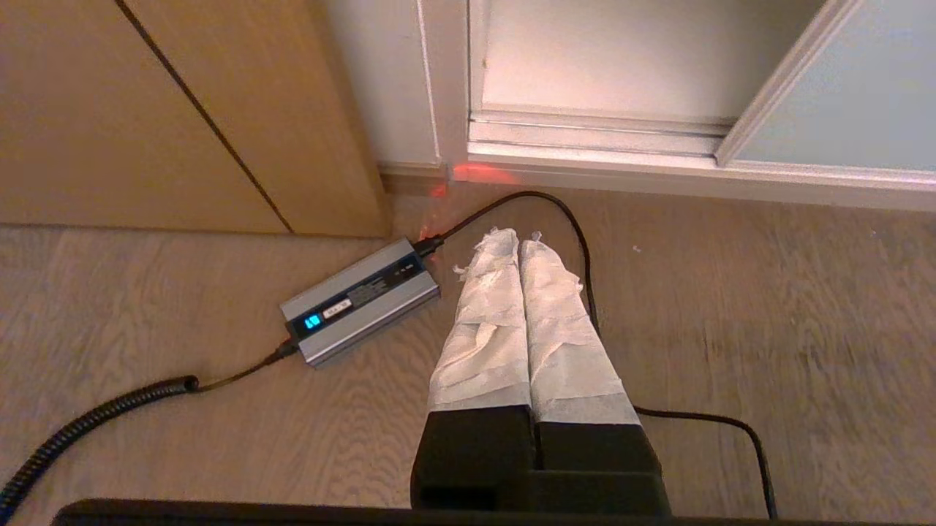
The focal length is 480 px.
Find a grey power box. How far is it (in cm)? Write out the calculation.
Position in the image: (385, 286)
Edges: (293, 338), (423, 266)
Span in the image = √((423 - 293)² + (338 - 266)²) = 149 px
Actual span ≈ 21.4 cm
Depth = focal length × actual span / span in the image = 480 × 21.4 / 149 = 68.9 cm
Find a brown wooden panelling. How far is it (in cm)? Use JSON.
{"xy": [248, 50], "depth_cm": 43.6}
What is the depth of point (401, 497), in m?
0.640
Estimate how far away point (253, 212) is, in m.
0.721
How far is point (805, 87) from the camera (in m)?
0.620
